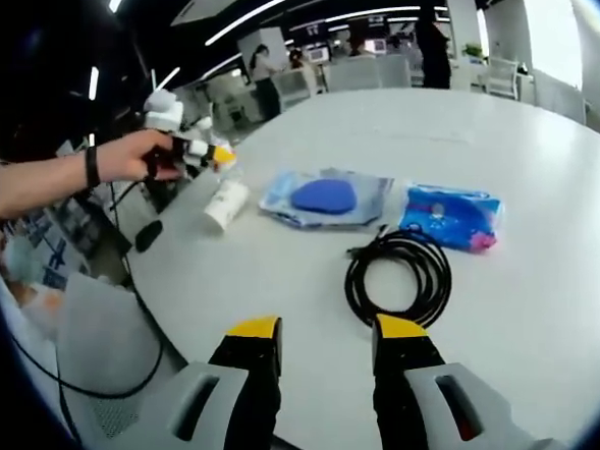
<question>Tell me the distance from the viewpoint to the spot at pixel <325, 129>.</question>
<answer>Roughly 57.7 cm.</answer>
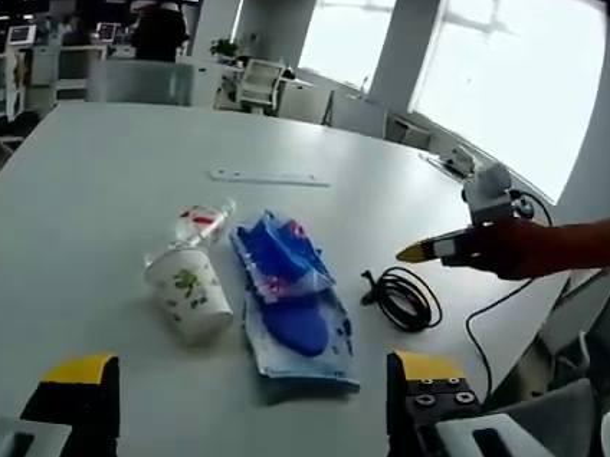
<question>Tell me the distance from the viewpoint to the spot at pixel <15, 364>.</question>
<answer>Roughly 15.7 cm.</answer>
